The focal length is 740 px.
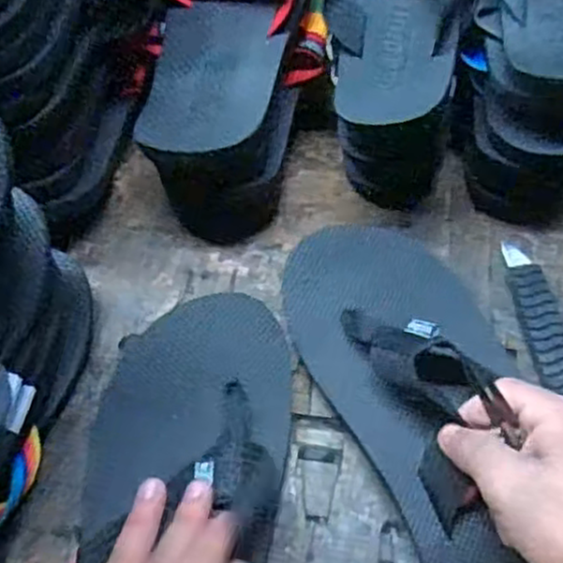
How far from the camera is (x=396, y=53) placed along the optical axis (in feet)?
1.460

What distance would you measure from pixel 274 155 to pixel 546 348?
0.226 meters

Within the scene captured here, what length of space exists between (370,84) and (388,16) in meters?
0.047

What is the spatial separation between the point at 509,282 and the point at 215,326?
0.194m

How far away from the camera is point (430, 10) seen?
1.464 ft

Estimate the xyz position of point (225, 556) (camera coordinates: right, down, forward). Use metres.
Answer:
(-0.027, 0.134, 0.364)

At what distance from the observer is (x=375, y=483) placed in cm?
42.5

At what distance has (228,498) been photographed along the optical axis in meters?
0.389

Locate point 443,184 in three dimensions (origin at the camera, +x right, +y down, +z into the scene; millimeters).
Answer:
(116, -70, 524)

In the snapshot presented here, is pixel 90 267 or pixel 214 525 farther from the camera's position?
pixel 90 267

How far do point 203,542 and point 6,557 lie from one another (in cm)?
12.3

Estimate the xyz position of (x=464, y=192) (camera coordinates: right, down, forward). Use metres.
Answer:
(0.130, -0.063, 0.522)

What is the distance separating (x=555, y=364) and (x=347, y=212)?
0.175m

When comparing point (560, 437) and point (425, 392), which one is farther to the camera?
point (425, 392)

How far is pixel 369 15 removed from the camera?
1.503 feet

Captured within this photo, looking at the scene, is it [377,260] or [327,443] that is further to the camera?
[377,260]

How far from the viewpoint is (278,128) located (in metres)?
0.521

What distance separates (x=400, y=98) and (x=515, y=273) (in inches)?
5.60

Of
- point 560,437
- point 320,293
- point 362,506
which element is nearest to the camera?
point 560,437

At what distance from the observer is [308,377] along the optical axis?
463 mm

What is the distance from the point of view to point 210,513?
38.6cm

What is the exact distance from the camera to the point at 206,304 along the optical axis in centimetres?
47.6

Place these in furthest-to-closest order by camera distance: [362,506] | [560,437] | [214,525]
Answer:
[362,506] → [214,525] → [560,437]
